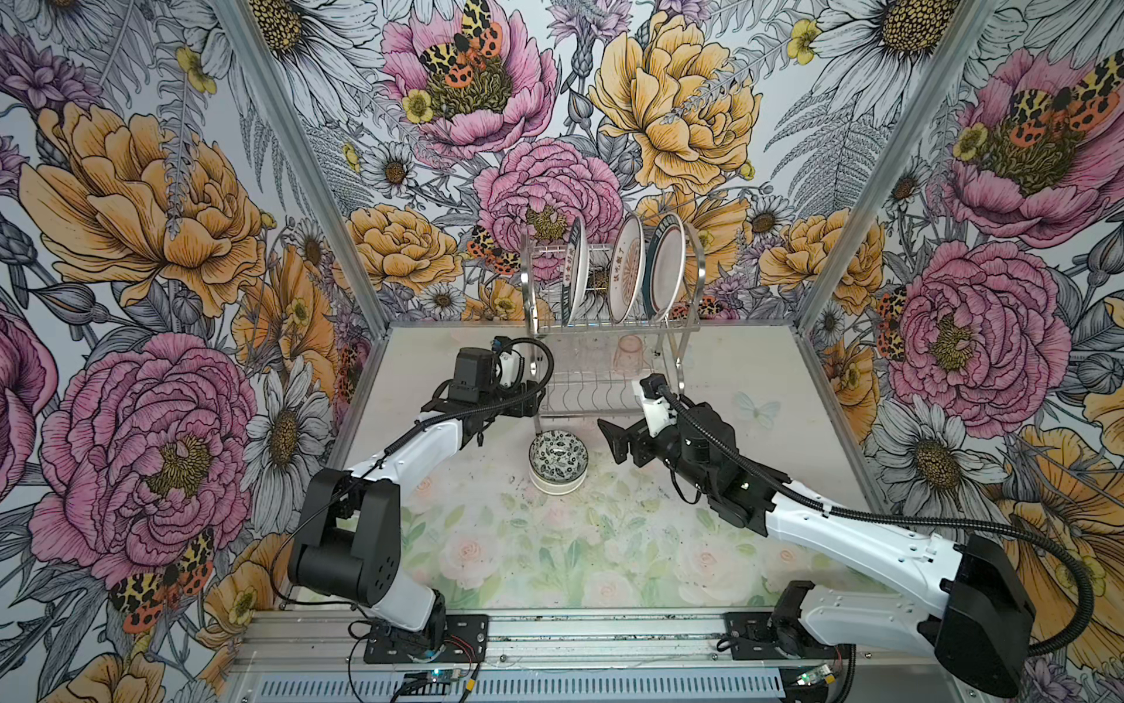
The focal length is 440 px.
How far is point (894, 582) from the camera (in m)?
0.464
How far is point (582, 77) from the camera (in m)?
0.832
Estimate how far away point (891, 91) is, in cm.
84.8
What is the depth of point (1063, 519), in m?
0.619
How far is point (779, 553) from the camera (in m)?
0.848
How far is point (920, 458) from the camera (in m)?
0.870
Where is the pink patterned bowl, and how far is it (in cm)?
(557, 455), 92.4 cm
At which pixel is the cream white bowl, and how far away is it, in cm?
(568, 487), 86.1 cm
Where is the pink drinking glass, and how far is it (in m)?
(626, 354), 1.031 m
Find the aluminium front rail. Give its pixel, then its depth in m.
(519, 637), 0.766 m
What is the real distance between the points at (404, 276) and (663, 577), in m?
0.941
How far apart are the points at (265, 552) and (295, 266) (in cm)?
55.0
